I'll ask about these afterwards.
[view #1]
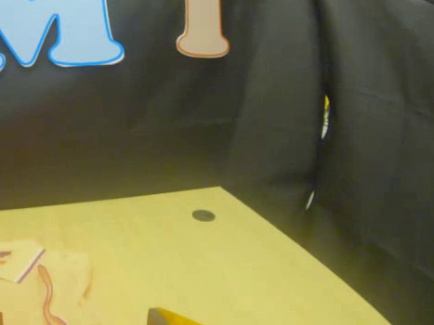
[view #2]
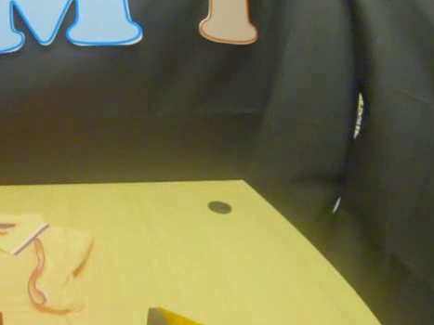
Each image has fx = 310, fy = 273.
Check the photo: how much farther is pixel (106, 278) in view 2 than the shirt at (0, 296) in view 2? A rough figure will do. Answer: Around 11 cm.
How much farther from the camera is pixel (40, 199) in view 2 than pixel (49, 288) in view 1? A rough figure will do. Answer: 21 cm.
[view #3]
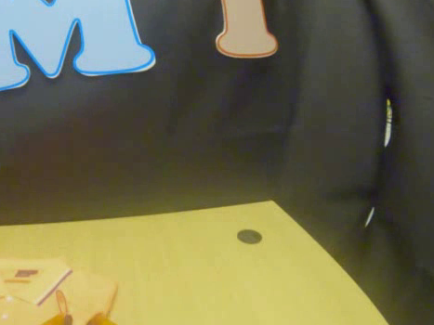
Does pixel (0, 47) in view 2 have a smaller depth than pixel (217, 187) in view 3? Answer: Yes.
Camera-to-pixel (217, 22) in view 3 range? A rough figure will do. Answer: Around 56 cm.
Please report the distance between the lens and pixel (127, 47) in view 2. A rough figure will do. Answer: Around 57 cm.
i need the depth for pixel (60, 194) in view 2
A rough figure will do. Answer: Around 59 cm.
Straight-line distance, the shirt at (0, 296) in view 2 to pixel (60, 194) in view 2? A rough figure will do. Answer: Around 35 cm.
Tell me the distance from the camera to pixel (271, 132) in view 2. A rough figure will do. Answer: Around 79 cm.
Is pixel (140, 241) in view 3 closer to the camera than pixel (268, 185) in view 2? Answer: Yes.
